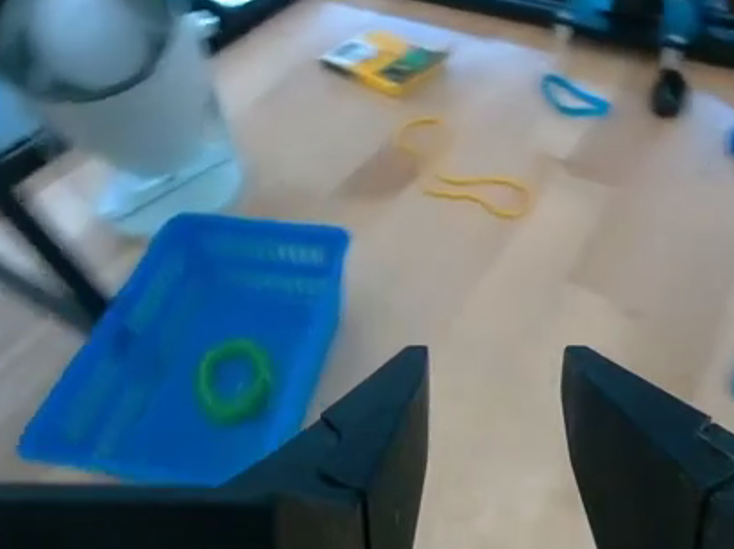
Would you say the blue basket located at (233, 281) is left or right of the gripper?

left

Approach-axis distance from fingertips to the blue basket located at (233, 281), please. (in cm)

24.7 centimeters

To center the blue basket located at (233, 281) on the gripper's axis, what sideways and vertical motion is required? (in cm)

left 14.2 centimeters; down 7.6 centimeters

